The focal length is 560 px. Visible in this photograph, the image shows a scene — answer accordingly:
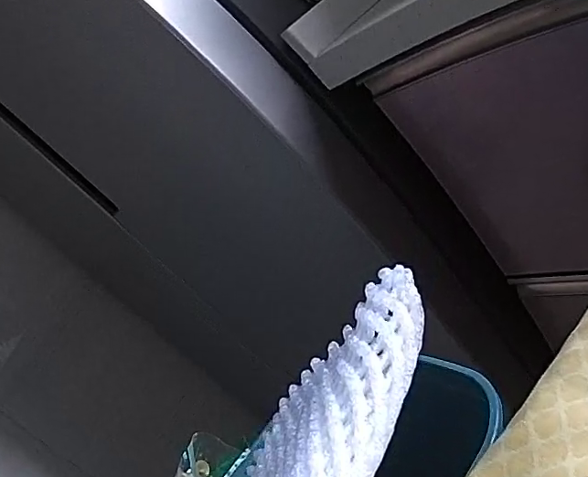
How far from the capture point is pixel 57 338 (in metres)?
1.282

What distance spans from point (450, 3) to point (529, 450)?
1.363 ft

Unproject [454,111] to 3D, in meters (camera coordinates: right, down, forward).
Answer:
(0.159, -0.137, 0.551)

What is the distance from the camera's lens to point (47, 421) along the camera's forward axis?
123.7 centimetres

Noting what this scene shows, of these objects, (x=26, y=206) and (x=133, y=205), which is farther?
(x=26, y=206)

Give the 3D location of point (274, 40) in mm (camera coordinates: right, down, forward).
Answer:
(-21, -226, 608)

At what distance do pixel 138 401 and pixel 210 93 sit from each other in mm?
1011

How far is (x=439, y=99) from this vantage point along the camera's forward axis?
551 millimetres

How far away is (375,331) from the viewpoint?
0.155 m

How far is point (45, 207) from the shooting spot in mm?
1121

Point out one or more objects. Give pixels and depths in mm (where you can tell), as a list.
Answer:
- bin (443, 426): 338 mm
- foam net (342, 426)

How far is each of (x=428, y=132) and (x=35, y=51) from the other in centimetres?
52.1

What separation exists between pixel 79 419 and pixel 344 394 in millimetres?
1328

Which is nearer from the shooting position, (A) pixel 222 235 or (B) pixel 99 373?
(A) pixel 222 235

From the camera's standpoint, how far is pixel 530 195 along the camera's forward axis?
570 millimetres

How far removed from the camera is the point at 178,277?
3.413 ft

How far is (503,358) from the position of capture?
2.402 ft

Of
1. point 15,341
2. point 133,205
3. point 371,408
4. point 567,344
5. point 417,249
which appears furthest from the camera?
point 15,341
